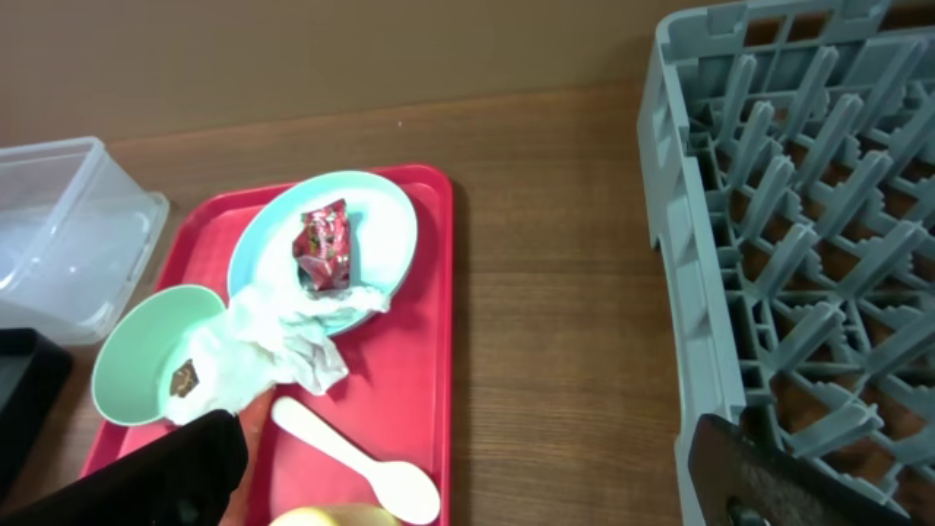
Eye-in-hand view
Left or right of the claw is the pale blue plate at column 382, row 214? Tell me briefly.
Looks like left.

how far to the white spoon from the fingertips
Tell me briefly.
About 25.4 cm.

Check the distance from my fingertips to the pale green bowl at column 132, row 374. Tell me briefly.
Roughly 41.8 cm.

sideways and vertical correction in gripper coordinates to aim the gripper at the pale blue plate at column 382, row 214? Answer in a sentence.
The gripper should go 8.0 cm to the left and 7.5 cm down.

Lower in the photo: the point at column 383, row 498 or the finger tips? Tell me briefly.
The point at column 383, row 498 is lower in the photo.

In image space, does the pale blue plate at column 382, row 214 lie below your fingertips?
No.

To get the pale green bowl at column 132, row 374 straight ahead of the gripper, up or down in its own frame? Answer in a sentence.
Shift down.

